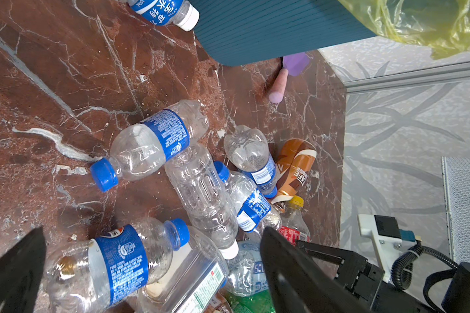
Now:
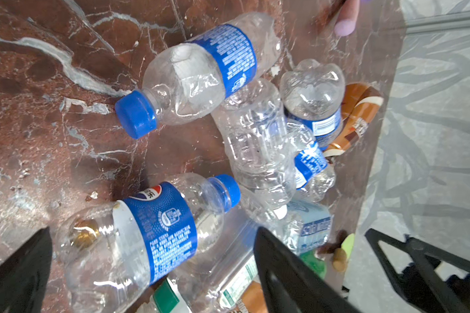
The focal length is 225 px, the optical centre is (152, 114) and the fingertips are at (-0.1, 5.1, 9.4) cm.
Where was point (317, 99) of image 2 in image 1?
[248, 155]
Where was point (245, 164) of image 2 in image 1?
[192, 208]
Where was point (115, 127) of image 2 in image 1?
[91, 183]
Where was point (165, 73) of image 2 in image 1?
[122, 146]
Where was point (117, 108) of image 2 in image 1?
[91, 170]
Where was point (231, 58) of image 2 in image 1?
[167, 133]
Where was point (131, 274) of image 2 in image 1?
[96, 293]
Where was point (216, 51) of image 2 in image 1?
[157, 129]
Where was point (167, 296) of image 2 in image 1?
out of view
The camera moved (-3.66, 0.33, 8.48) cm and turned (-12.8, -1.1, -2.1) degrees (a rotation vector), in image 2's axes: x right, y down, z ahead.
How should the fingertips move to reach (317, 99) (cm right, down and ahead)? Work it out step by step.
In image 1: (248, 155)
Lens distortion: small
Without the rotation = (248, 155) rotated by (12.8, 1.1, 2.1) degrees = (251, 108)
Shift in x = 251 - 317 = -66 px
Pixels from centre = 251 - 152 = 99 px
Depth = (focal length · move right - pixels from centre · move ahead) / shift = (225 · (-3.66) - 99 · 8.48) / (-66) = (-823.5 - 839.52) / (-66) = -1663.02 / (-66) = 25.2 cm
Right of the camera ≈ 18.6 cm
Down from the camera ≈ -1.5 cm
From the fingertips = (right, down, depth) - fingertips = (18.6, -1.5, 25.2) - (-0.1, 5.1, 9.4) = (18.7, -6.6, 15.8) cm
Between the fingers? no
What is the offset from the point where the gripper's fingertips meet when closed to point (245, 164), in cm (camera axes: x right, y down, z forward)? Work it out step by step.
In image 1: (192, 208)
Lens distortion: small
Without the rotation = (192, 208) rotated by (12.8, 1.1, 2.1) degrees = (191, 155)
Shift in x = 191 - 245 = -54 px
Pixels from centre = 191 - 152 = 39 px
Depth = (focal length · move right - pixels from centre · move ahead) / shift = (225 · (-3.66) - 39 · 8.48) / (-54) = (-823.5 - 330.72) / (-54) = -1154.22 / (-54) = 21.4 cm
Right of the camera ≈ 8.9 cm
Down from the camera ≈ 4.5 cm
From the fingertips = (right, down, depth) - fingertips = (8.9, 4.5, 21.4) - (-0.1, 5.1, 9.4) = (9.0, -0.6, 12.0) cm
Between the fingers? no
